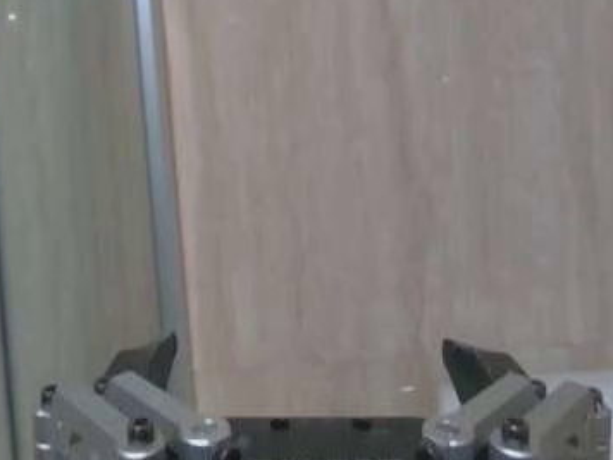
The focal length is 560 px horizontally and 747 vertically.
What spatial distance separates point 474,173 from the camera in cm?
82.0

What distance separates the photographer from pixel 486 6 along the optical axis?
0.798m

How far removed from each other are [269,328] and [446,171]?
0.322m

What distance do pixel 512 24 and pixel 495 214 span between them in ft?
0.675

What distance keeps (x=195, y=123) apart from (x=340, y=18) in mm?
253

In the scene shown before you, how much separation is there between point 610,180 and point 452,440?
0.769 m

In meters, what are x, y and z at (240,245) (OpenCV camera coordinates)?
(-0.104, 0.017, 0.872)

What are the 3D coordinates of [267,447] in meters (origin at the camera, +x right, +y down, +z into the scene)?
(-0.011, 0.043, 0.152)

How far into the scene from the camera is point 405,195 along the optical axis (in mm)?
835

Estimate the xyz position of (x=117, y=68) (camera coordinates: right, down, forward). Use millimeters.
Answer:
(-283, -182, 819)

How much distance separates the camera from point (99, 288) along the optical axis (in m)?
0.698

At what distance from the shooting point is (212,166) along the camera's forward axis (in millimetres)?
866

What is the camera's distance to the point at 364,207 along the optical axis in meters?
0.844

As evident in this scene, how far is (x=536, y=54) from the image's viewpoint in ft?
2.610

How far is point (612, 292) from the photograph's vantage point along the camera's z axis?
2.655 ft

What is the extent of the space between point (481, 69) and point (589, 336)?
1.068 feet

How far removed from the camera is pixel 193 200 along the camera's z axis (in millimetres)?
874

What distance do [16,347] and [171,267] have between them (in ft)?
1.049
